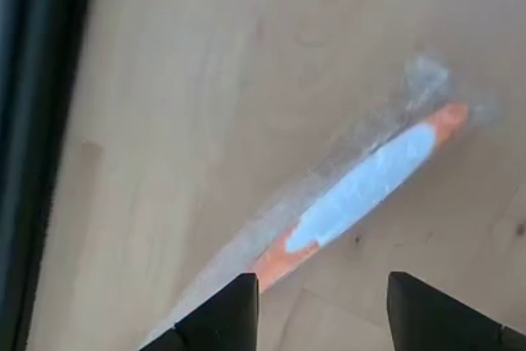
In the image, the sideways direction away from the black frame rail near column 19, row 168 for the gripper is right.
The horizontal direction the black frame rail near column 19, row 168 must move in the image to reach the orange-and-white wrapped brush near column 363, row 196 is right.
